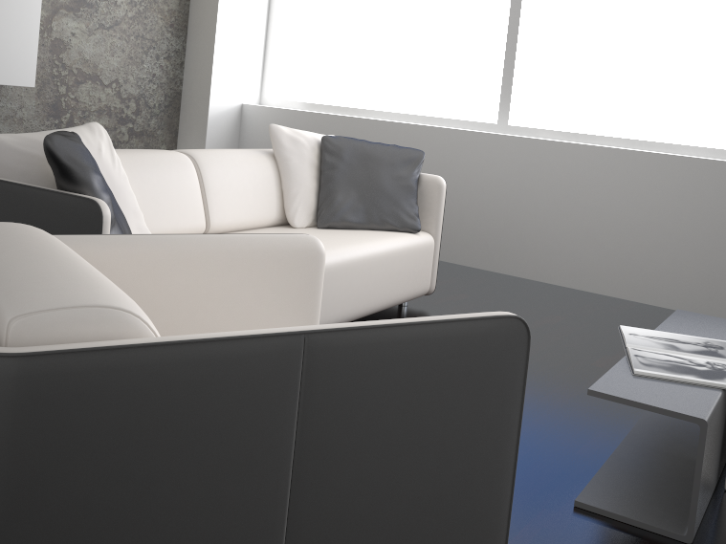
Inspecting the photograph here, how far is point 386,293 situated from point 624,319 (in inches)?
55.2

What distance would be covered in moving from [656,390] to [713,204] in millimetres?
2666

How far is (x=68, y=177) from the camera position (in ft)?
7.73

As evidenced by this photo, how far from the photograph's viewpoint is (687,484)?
8.10ft

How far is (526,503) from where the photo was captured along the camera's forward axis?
2298mm

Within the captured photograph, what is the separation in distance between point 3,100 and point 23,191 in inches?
114

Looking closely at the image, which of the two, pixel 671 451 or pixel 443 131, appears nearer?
pixel 671 451

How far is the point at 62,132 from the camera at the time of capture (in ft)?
7.94

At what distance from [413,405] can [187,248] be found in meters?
0.73

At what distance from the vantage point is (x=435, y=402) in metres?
1.42

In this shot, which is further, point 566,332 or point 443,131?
point 443,131

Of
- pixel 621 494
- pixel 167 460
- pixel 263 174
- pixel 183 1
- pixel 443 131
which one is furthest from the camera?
pixel 183 1

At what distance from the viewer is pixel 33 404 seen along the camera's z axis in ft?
3.49

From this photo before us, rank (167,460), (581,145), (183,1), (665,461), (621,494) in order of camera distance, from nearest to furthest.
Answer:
1. (167,460)
2. (621,494)
3. (665,461)
4. (581,145)
5. (183,1)

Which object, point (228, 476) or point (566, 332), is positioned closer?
point (228, 476)

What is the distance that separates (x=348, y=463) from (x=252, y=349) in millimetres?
262

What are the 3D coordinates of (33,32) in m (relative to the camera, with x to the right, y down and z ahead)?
(-1.89, -1.36, 4.72)

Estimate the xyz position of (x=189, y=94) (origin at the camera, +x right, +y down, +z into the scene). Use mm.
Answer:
(-1276, -1303, 6117)

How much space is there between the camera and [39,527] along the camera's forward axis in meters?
1.10

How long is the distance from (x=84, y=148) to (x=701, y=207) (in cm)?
347

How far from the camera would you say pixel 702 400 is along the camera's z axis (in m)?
2.24

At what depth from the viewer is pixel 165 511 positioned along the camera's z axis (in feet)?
3.92

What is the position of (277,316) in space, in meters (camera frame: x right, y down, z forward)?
(-0.20, 0.10, 2.04)
